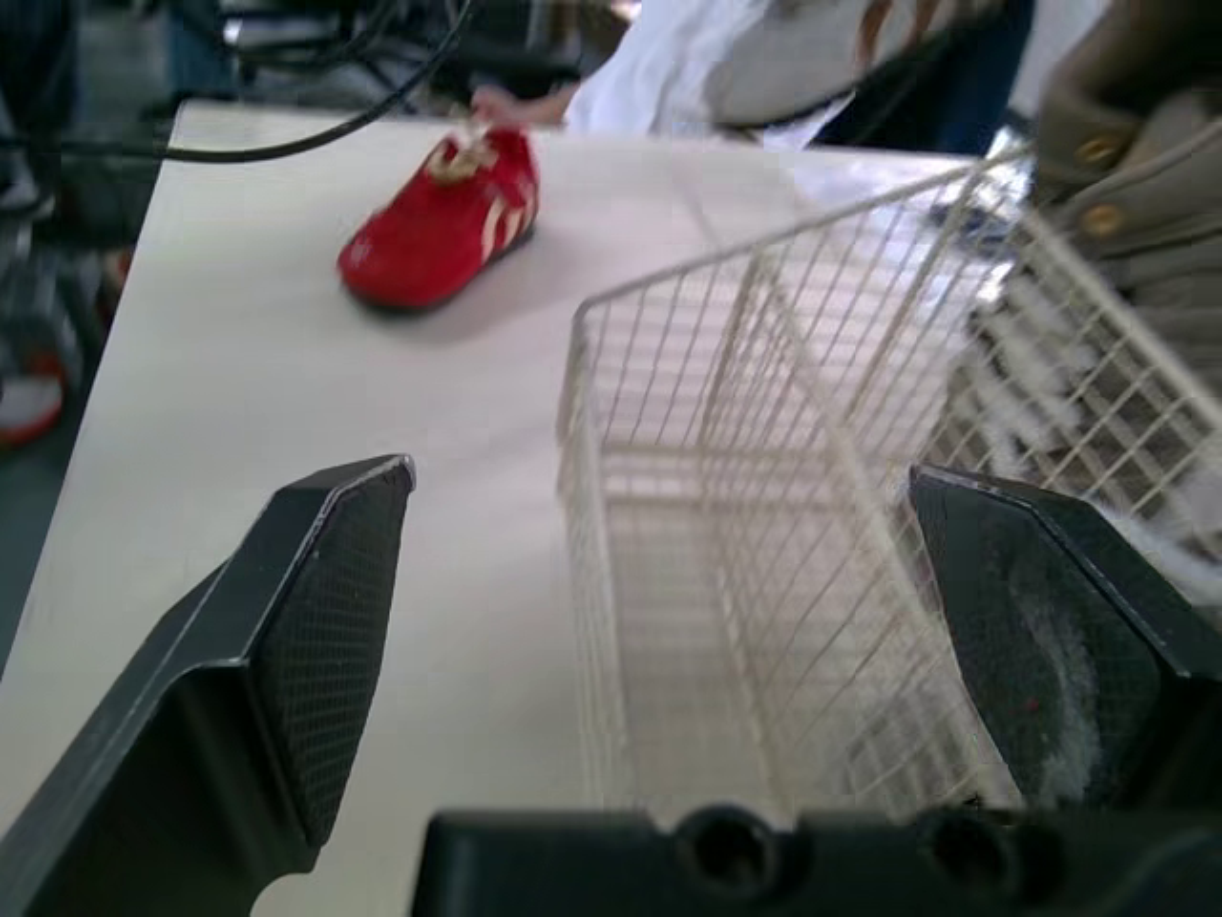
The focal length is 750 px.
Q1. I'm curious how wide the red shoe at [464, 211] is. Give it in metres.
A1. 0.067 metres or so.

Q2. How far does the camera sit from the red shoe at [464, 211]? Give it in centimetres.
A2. Somewhere near 44.8 centimetres.

